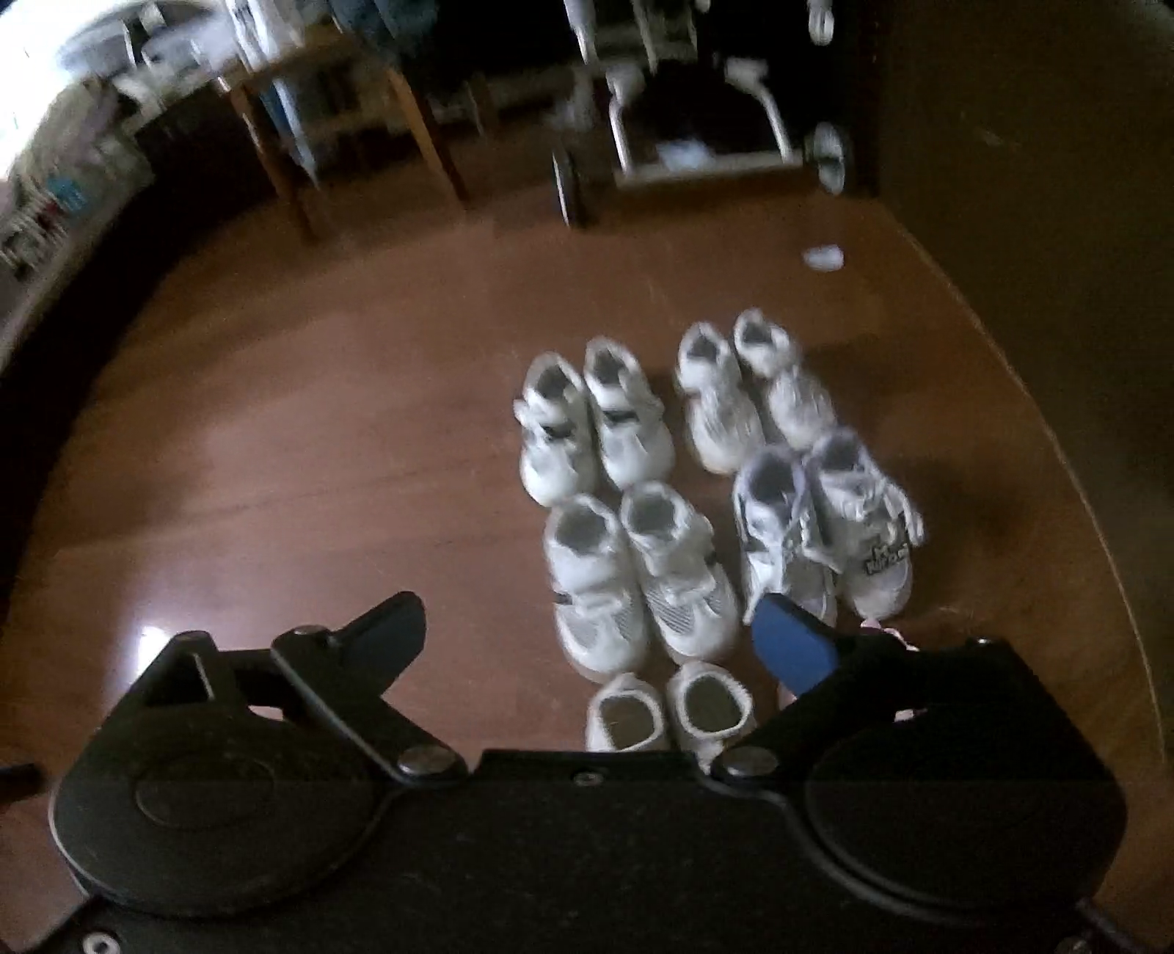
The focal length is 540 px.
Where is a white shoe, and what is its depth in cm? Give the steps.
Pixel: (687, 588)
Endpoints: (641, 585), (716, 559)
Size in the image = √((716 − 641)² + (585 − 559)²) = 79 px
Physical size ≈ 6.3 cm
Depth = focal length × physical size / size in the image = 540 × 6.3 / 79 = 43.1 cm
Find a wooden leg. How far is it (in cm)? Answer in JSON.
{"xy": [417, 114], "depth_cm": 68.7}
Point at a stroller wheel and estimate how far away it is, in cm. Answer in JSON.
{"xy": [829, 147], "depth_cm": 69.8}
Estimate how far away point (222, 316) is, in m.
0.99
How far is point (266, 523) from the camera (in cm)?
59.5
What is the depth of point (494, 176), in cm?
106.7
